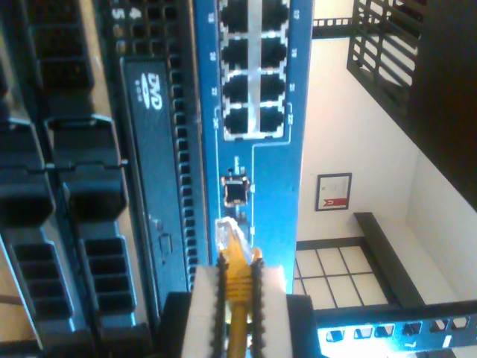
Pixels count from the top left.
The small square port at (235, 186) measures one centimetre across.
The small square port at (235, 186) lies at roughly twenty-one centimetres from the camera.
